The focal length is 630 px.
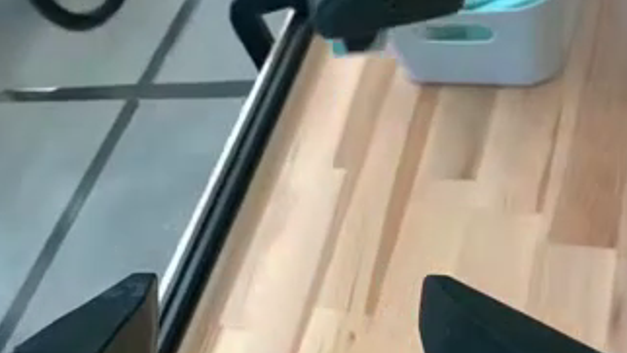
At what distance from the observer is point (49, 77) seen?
2.656 m

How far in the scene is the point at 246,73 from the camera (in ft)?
6.927

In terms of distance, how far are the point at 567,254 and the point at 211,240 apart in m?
0.257

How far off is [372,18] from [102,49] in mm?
2538

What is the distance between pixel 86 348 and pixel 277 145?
1.588ft

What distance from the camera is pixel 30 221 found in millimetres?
2098

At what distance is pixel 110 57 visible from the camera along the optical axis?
2553 mm

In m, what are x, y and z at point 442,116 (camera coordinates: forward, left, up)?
(0.504, -0.098, 0.046)

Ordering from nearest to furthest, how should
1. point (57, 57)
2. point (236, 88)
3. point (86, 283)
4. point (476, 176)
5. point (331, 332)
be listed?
1. point (331, 332)
2. point (476, 176)
3. point (86, 283)
4. point (236, 88)
5. point (57, 57)

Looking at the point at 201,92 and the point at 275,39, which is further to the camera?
the point at 201,92

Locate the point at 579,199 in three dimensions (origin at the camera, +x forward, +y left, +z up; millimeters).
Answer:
(420, -167, -15)

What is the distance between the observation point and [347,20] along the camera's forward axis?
0.301 metres

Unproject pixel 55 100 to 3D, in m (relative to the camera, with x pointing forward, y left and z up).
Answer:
(2.521, 1.070, 0.315)

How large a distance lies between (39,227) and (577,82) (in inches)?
76.86

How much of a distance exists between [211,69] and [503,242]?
1907 millimetres

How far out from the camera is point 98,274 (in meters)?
1.815

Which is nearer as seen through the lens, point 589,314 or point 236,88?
point 589,314

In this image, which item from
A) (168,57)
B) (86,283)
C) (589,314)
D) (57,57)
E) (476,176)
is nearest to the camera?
(589,314)

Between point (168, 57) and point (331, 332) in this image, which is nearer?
point (331, 332)

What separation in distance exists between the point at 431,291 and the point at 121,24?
110.26 inches

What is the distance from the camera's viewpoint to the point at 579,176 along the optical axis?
431 mm

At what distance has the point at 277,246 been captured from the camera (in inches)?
19.18

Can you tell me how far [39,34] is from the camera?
9.662 ft
